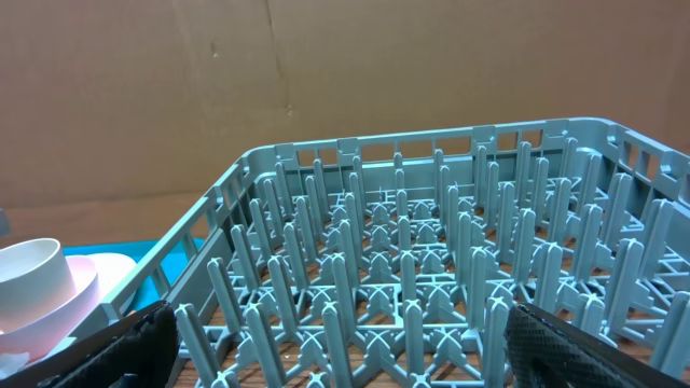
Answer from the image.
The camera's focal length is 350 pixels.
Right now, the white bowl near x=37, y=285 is 35 cm from the gripper tips.
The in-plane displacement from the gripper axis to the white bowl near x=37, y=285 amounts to 28 cm left and 13 cm down.
